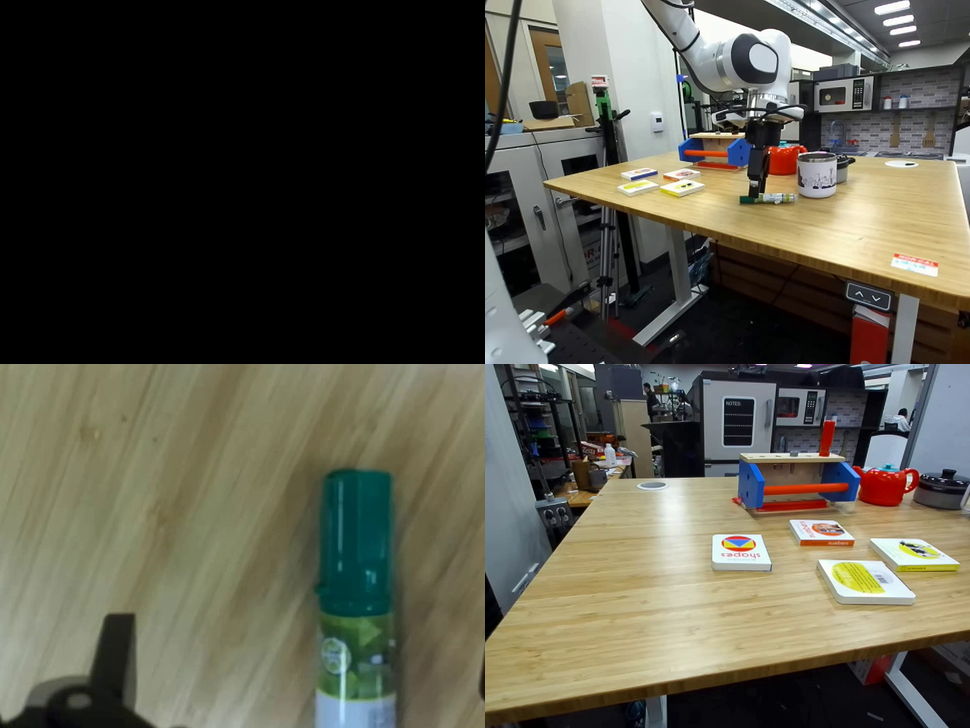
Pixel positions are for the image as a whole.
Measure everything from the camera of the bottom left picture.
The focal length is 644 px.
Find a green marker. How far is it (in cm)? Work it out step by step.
Pixel: (358, 635)
Opposite edges: (320, 625), (396, 626)
Span in the image = √((396 - 320)² + (626 - 625)²) = 76 px
Actual span ≈ 1.8 cm
Distance from the camera = focal length · actual span / span in the image = 644 · 1.8 / 76 = 15.3 cm
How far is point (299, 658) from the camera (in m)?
0.18
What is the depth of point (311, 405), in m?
0.17
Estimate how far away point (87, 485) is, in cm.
18.3
